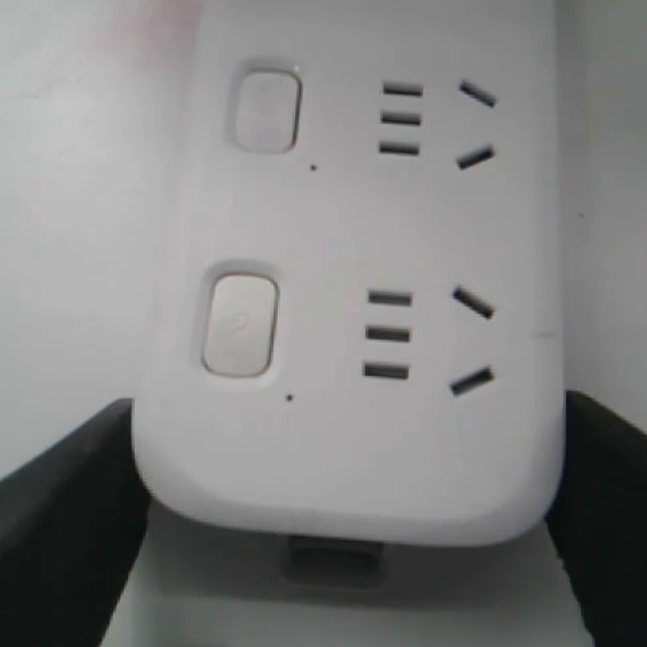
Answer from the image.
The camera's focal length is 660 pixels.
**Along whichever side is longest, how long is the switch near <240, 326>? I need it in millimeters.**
16 mm

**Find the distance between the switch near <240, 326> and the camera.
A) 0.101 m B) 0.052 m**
A) 0.101 m

